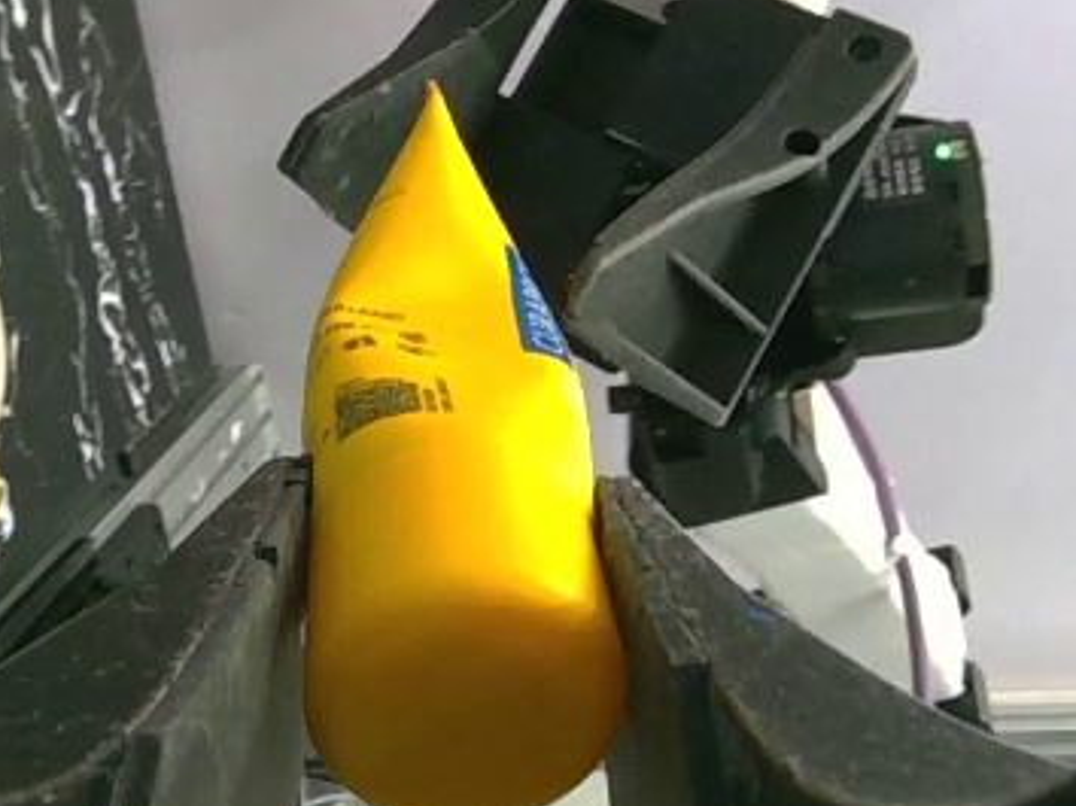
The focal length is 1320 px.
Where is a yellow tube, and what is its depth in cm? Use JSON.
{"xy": [463, 643], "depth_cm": 11.4}
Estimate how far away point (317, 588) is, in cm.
12.3
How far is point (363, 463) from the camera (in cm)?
13.3
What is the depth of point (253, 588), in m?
0.10
